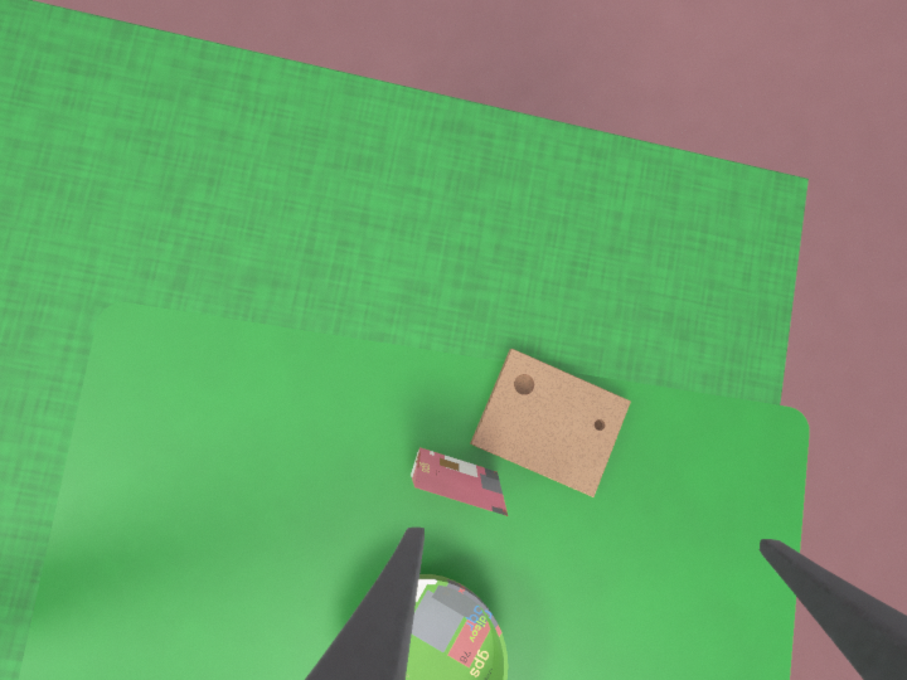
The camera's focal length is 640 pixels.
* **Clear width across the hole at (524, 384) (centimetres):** 1.5
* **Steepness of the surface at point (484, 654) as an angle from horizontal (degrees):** 0
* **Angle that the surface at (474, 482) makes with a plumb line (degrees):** 15
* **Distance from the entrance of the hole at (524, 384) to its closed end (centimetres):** 0.8
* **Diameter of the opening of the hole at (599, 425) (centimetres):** 0.8
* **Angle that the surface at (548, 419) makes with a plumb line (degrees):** 90
